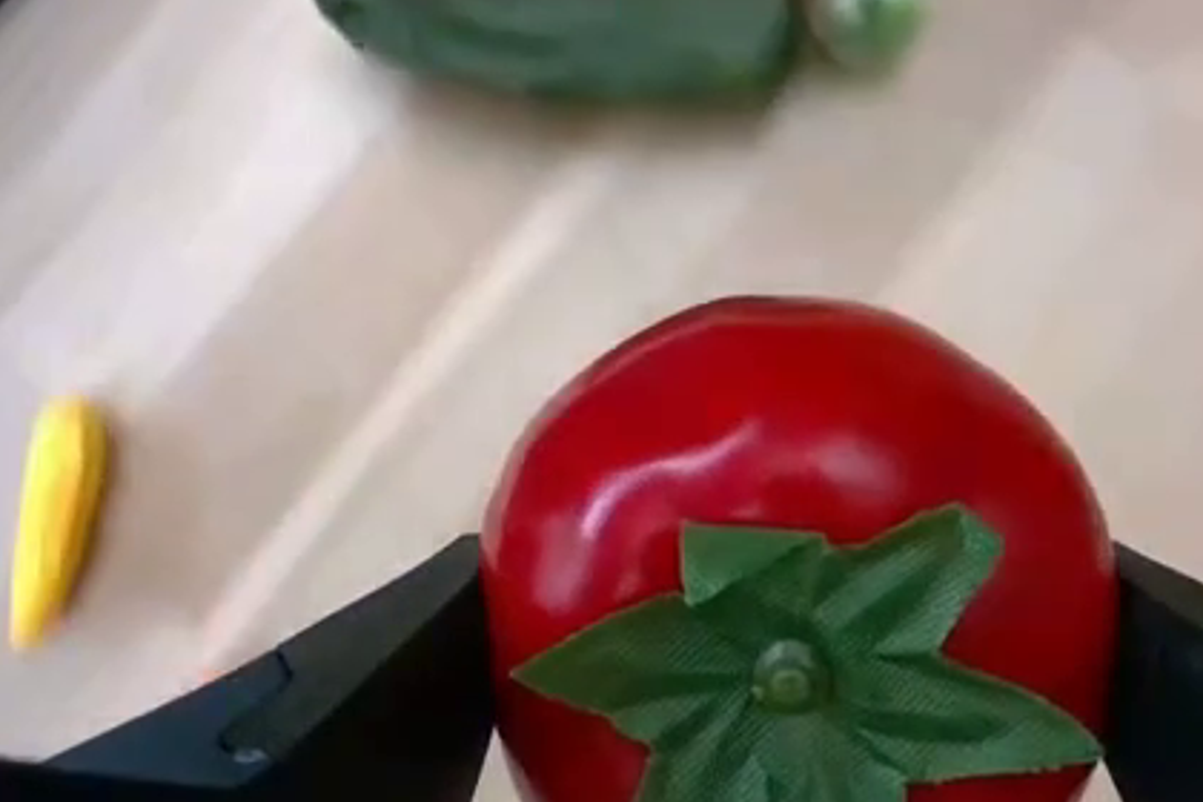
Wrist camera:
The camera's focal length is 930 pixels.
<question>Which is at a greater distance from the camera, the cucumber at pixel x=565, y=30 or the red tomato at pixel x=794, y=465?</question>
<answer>The cucumber</answer>
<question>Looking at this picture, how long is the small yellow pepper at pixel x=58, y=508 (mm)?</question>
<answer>About 68 millimetres</answer>
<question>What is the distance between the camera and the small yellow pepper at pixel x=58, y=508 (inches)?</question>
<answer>About 9.3 inches</answer>
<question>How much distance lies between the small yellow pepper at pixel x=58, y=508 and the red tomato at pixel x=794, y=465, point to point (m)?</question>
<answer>About 0.234 metres</answer>
